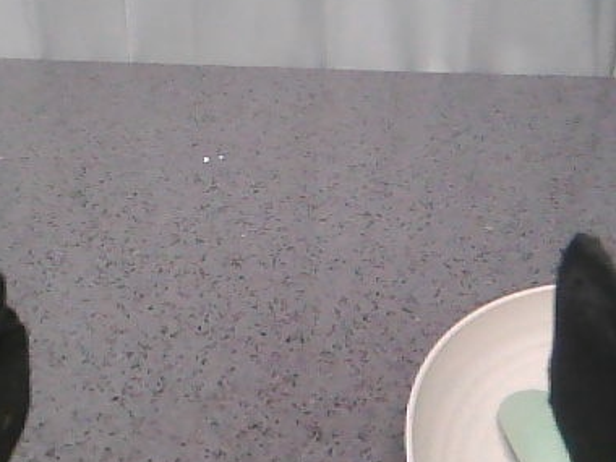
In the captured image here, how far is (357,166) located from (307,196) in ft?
0.18

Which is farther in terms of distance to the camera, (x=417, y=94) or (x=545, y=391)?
(x=417, y=94)

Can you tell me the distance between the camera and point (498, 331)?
392 millimetres

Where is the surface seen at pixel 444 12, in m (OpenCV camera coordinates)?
(0.122, -0.194, 0.693)

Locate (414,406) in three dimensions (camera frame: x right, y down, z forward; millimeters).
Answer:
(44, 72, 337)

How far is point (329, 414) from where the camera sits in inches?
14.79

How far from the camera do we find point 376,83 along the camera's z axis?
2.285ft

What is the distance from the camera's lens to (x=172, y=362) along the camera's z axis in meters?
0.40

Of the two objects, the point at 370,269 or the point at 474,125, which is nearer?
the point at 370,269

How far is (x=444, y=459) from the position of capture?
34.4 cm

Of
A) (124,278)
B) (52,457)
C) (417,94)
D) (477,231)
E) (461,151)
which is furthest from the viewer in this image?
(417,94)

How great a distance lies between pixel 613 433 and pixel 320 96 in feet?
1.96

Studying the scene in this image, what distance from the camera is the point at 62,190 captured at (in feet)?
1.76

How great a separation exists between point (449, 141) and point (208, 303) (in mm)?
254

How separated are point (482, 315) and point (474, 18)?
1.279 ft

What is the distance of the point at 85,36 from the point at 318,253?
37.5 cm

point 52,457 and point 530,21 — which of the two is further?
point 530,21

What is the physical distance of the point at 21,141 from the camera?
596mm

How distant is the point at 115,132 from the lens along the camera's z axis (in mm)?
613

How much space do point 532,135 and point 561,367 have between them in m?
0.53

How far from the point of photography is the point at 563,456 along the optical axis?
0.34m

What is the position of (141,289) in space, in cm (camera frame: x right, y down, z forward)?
(-9.3, 3.2, 44.8)

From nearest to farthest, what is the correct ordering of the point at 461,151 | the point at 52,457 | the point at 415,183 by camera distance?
the point at 52,457, the point at 415,183, the point at 461,151
